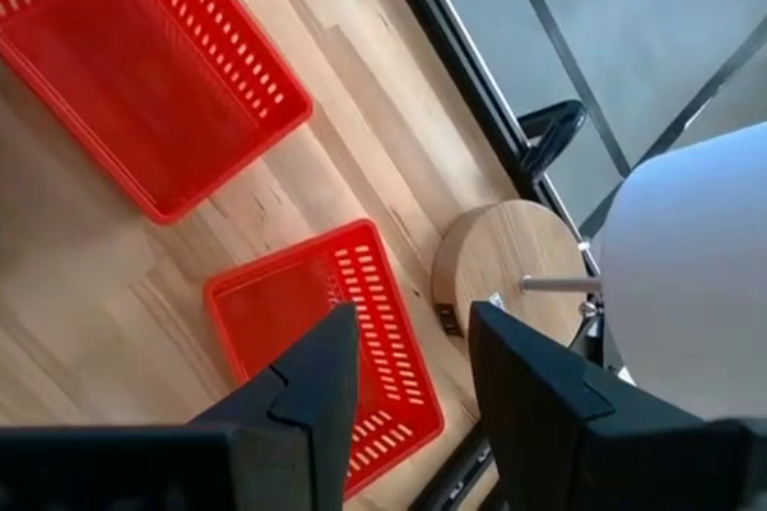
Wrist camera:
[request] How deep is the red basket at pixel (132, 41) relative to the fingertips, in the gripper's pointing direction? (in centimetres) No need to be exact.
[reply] 23 centimetres.
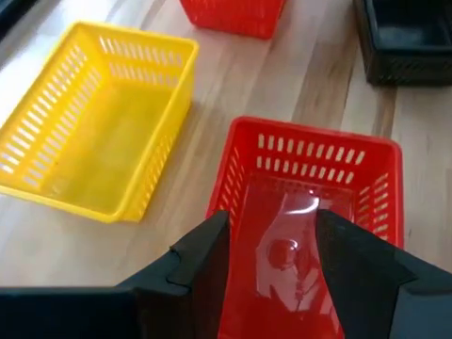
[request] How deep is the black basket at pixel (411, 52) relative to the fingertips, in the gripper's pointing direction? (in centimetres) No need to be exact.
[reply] 16 centimetres.
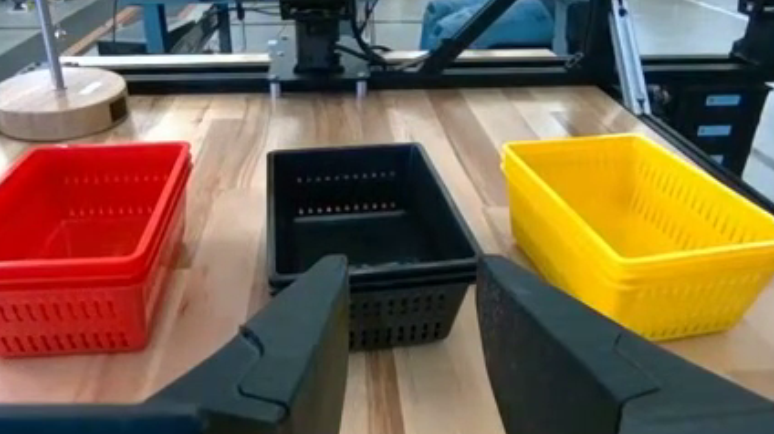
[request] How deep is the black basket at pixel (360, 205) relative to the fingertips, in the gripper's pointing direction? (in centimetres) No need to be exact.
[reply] 35 centimetres.
